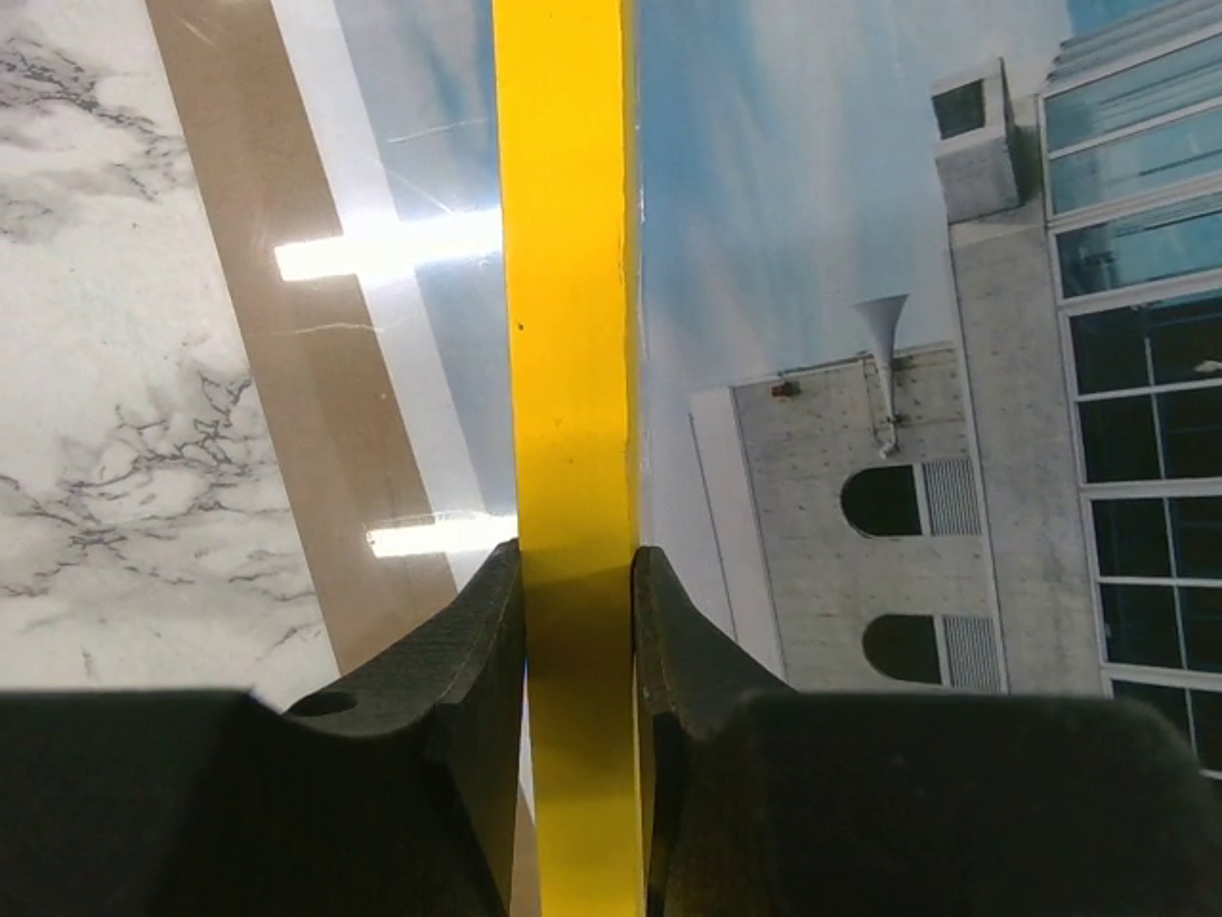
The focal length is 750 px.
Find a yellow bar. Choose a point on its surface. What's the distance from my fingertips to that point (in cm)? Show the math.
Where the fingertips would meet: at (583, 563), depth ~ 14.9 cm
Yellow bar: at (566, 94), depth ~ 11.1 cm
Ahead = object depth - fingertip depth = 11.1 - 14.9 = -3.8 cm
Right of the fingertips ~ -0.1 cm
Down from the fingertips ~ -7.4 cm
Distance = sqrt(ahead**2 + right**2 + down**2) = sqrt((-3.8)**2 + (-0.1)**2 + (-7.4)**2) = 8.3 cm
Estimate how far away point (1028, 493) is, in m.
0.138
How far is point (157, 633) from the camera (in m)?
0.216
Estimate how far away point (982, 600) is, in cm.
14.7
